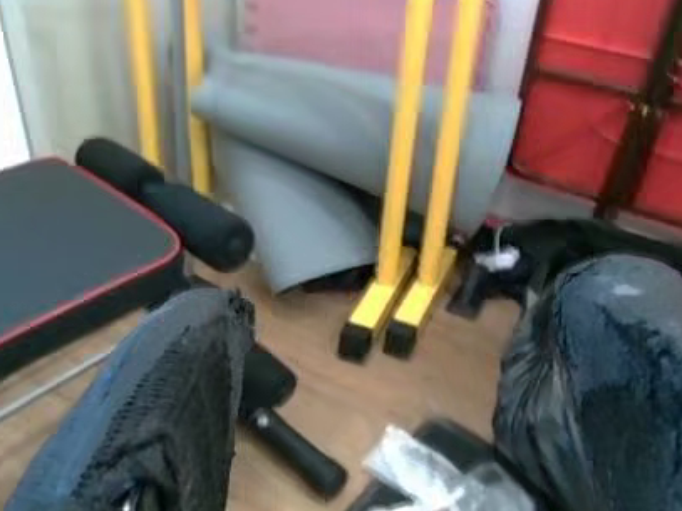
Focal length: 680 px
how far between the point at (396, 175) and the point at (466, 129)
[A] 3.9 in
[B] 2.7 in
[C] 1.9 in
[D] 5.7 in
Answer: D
the point at (409, 392) further than 90 in from cam
[A] Yes
[B] No
Answer: B
From the point at (428, 412), how far is the point at (493, 491)?
[A] 17.0 in
[B] 7.7 in
Answer: B
Compared with the point at (466, 129), is the point at (101, 289) farther from the camera?
[A] No
[B] Yes
Answer: A
I want to know how far the point at (428, 412) is from the camera.
[A] 42.4 in
[B] 21.5 in
Answer: A
Estimate the distance between the camera and the point at (493, 491).
[A] 20.2 in
[B] 62.9 in
[C] 35.6 in
Answer: C
How far away from the viewer does the point at (511, 349) sit?
[A] 34.2 in
[B] 19.4 in
Answer: A
How far into the scene is the point at (396, 175), counting from the camera?
[A] 23.5 in
[B] 44.7 in
Answer: B
